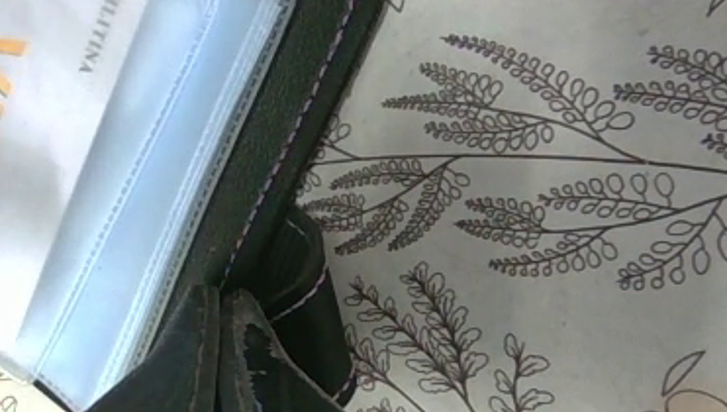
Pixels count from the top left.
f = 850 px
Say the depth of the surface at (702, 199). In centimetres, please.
12.5
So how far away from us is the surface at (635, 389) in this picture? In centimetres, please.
13.2
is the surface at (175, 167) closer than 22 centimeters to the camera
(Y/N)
Y
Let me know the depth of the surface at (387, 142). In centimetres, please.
13.9
